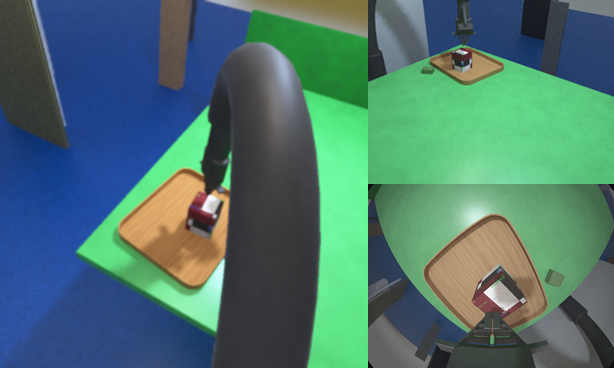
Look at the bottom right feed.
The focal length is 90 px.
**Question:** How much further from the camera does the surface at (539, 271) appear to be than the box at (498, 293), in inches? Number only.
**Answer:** 3.0

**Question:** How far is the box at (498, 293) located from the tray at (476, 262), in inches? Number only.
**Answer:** 3.8

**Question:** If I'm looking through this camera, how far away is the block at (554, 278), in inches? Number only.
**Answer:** 7.4

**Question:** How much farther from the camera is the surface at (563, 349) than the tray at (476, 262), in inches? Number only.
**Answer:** 2.8

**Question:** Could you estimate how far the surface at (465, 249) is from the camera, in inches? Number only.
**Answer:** 7.4

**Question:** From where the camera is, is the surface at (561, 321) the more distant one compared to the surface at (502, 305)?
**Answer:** yes

